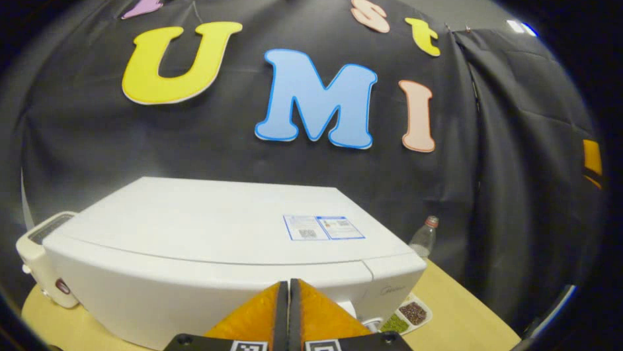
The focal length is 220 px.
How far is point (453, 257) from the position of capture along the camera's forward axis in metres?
0.74

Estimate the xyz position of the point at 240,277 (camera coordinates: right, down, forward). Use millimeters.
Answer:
(-54, 91, 141)

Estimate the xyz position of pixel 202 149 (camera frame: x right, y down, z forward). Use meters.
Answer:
(-0.280, -0.082, 0.492)

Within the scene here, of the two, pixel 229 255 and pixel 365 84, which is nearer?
pixel 229 255

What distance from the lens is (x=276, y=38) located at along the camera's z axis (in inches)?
19.53

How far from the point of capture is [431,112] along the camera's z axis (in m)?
0.71

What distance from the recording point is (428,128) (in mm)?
710

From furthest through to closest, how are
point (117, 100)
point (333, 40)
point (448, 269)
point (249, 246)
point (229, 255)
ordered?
point (448, 269), point (333, 40), point (117, 100), point (249, 246), point (229, 255)

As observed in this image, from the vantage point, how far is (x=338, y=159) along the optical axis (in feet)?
2.07

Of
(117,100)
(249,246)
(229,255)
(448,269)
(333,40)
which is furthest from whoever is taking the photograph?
(448,269)

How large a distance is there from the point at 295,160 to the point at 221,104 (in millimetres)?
271

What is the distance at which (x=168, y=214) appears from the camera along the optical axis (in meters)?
0.22

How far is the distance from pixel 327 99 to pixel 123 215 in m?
0.59

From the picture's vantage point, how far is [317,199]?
0.36m

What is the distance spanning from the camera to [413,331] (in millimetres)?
300

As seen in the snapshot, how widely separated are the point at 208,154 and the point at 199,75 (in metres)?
0.25

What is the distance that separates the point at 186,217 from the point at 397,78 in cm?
79.2

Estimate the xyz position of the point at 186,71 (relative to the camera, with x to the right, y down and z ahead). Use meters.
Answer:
(-0.318, -0.326, 0.427)

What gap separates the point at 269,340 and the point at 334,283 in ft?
0.33

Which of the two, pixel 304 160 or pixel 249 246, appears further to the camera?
pixel 304 160

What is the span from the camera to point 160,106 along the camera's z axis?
0.42m

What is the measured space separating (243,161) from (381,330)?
574 mm

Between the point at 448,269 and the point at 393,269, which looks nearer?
the point at 393,269
